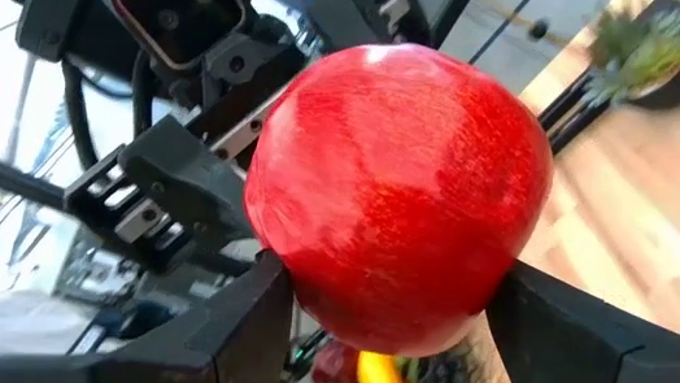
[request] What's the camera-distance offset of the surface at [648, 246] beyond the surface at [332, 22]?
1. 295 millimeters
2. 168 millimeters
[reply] 1.
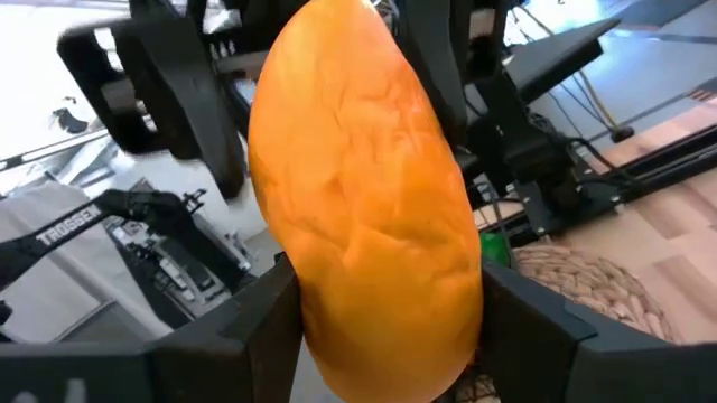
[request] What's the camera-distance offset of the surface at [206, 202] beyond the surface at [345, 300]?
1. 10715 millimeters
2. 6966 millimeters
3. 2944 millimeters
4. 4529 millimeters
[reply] 4.
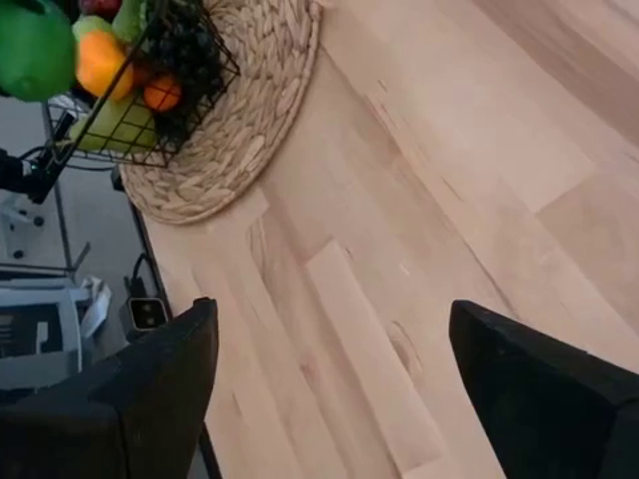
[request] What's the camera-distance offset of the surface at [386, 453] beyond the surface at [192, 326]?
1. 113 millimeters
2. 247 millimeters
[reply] 2.
